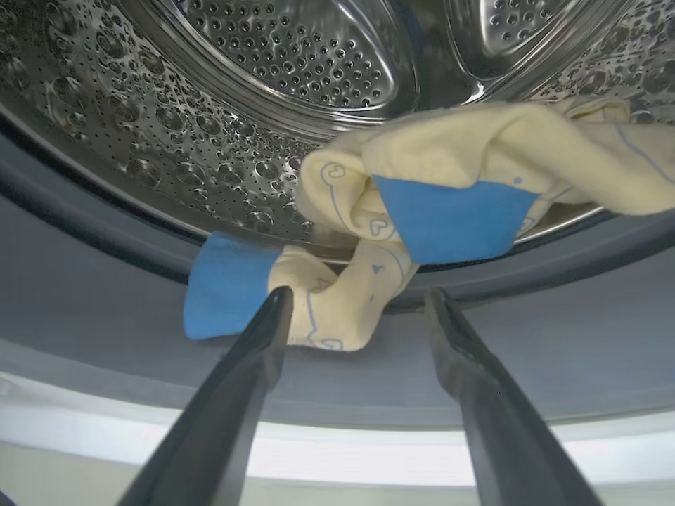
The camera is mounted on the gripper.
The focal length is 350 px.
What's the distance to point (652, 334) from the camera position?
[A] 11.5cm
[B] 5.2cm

A

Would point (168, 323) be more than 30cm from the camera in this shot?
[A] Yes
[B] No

B

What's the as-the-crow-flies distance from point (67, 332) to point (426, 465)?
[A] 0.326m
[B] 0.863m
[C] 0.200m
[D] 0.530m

C

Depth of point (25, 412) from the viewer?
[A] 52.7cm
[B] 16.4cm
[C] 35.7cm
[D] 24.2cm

B

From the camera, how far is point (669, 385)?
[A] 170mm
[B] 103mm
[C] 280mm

B

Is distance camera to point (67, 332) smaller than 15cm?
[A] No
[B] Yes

B

